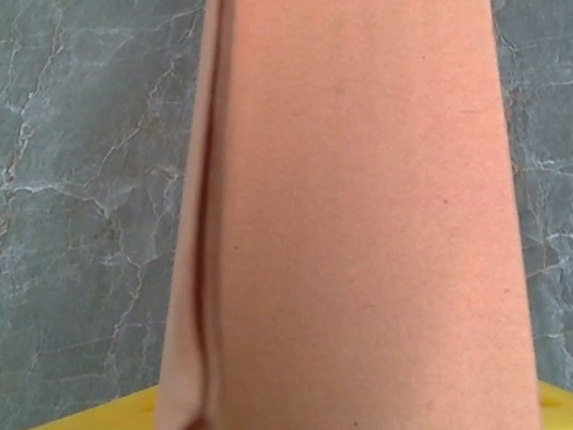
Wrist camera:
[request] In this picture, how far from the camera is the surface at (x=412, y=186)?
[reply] about 6.4 cm
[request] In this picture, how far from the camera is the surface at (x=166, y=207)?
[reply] about 19.2 cm
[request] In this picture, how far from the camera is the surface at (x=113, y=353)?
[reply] about 17.6 cm
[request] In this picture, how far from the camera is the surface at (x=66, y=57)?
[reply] about 23.0 cm
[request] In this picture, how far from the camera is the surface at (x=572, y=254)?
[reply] about 15.7 cm
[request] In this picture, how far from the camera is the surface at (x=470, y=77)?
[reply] about 6.9 cm
